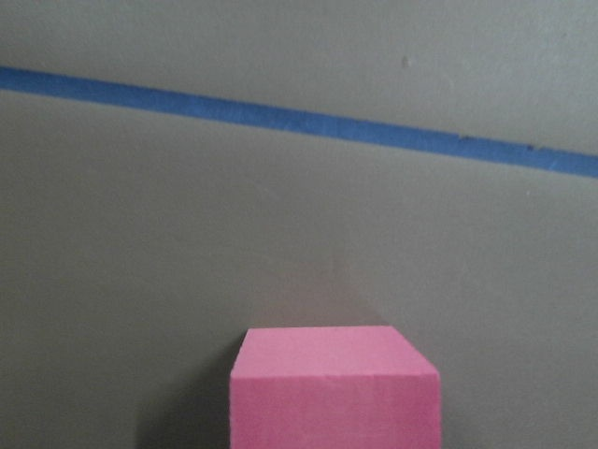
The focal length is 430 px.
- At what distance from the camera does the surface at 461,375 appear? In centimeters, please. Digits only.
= 18.7
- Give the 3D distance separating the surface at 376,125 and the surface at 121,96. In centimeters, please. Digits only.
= 10.8
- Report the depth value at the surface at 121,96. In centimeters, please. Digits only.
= 18.4
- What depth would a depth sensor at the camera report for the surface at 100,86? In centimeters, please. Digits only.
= 18.3
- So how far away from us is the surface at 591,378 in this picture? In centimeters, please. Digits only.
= 18.9
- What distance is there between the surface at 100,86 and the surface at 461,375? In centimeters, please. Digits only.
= 19.7
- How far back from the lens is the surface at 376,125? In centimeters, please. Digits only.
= 18.6
